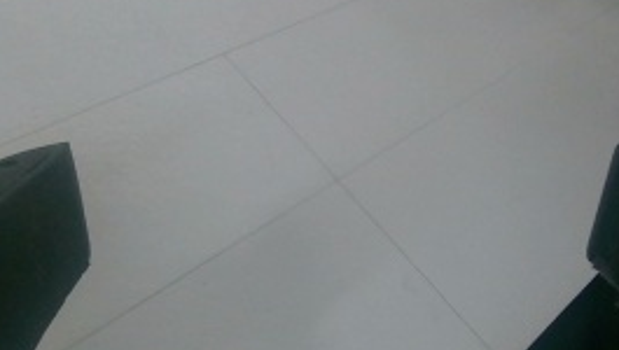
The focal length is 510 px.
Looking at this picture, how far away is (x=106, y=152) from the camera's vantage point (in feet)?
0.730

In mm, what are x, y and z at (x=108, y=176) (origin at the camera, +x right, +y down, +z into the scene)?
(-86, 1, 216)

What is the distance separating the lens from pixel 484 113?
0.922 feet

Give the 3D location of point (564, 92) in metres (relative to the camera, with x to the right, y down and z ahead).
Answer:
(0.151, -0.049, 0.304)

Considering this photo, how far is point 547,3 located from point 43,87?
0.316 metres

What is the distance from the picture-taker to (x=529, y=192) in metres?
0.256

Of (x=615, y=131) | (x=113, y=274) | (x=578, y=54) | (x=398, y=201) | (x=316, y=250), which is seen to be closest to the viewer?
(x=113, y=274)

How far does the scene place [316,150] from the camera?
245mm

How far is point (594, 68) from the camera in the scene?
0.322 meters

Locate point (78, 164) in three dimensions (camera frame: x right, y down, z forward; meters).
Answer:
(-0.098, -0.004, 0.215)

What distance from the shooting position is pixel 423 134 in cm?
26.4

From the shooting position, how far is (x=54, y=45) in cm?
25.0

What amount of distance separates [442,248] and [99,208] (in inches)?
5.87

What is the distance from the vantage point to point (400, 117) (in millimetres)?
267

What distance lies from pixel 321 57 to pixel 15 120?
0.153m

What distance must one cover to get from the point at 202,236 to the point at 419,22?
193 millimetres

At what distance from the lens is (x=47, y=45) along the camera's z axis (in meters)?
0.249

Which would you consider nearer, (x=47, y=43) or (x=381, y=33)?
(x=47, y=43)

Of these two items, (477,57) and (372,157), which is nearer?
(372,157)

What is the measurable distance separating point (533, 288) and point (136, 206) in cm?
17.8

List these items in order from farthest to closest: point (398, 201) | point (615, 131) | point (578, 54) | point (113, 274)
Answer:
1. point (578, 54)
2. point (615, 131)
3. point (398, 201)
4. point (113, 274)

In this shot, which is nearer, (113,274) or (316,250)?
(113,274)

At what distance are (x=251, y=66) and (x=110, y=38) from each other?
72 mm
